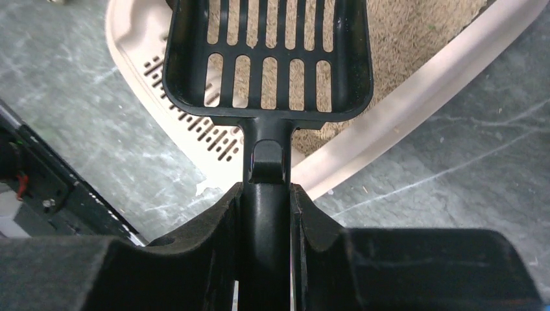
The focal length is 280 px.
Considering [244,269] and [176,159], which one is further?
[176,159]

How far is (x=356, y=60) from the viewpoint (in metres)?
0.15

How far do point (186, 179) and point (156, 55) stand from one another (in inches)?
6.17

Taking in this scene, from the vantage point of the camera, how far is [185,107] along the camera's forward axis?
0.13 metres

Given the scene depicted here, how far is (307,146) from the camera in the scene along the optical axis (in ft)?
1.01

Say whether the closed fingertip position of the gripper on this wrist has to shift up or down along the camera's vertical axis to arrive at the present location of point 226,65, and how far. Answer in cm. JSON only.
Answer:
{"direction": "up", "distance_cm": 6.7}

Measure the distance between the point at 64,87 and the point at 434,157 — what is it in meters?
0.47

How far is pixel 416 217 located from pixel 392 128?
5.82 inches

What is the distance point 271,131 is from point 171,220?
295mm

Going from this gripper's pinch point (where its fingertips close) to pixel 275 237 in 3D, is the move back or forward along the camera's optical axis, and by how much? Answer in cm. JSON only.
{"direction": "back", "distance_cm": 3.1}

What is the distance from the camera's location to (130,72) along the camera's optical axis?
0.884 ft

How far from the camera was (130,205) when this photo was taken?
1.239 feet

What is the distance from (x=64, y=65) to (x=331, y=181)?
0.38 meters

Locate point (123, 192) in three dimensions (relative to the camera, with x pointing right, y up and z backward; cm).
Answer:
(-21.1, -5.2, -37.7)

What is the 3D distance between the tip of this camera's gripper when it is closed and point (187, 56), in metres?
0.08

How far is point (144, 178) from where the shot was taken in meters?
0.37

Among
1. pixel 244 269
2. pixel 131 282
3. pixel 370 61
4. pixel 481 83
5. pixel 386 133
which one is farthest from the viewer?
pixel 481 83

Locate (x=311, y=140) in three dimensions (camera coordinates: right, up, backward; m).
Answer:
(0.034, 0.015, -0.306)

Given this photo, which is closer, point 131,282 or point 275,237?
point 131,282

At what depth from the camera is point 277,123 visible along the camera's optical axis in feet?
0.42

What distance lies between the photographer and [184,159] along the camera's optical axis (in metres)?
0.35

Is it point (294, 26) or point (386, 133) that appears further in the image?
point (386, 133)

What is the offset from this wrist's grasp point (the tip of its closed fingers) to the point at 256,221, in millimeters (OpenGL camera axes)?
(-4, -10, 30)

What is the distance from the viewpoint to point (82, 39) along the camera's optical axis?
356mm

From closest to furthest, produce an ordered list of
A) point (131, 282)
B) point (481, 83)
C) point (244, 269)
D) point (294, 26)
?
point (131, 282), point (244, 269), point (294, 26), point (481, 83)

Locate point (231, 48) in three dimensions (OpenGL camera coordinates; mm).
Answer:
(-27, 58, -156)

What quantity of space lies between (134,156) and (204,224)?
32.2 cm
